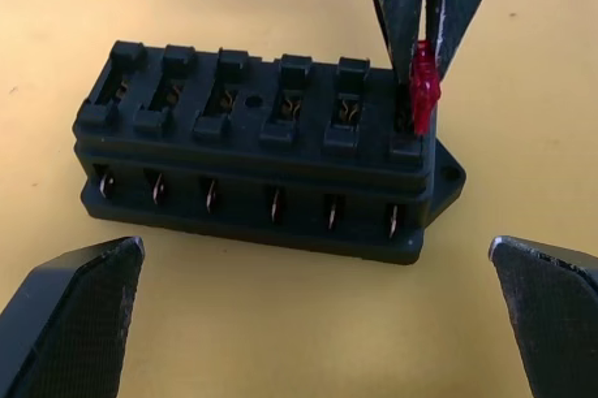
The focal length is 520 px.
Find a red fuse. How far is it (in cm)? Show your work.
Position in the image: (421, 100)
Endpoints: (424, 39), (424, 133)
Size in pixels = 133 - 39 = 94 px
Physical size ~ 2.1 cm
Depth = focal length * physical size / size in pixels = 520 * 2.1 / 94 = 11.6 cm
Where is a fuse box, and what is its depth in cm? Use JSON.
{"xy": [262, 150], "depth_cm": 11.8}
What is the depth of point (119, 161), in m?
0.12
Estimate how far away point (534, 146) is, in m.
0.14
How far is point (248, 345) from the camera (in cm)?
11.6
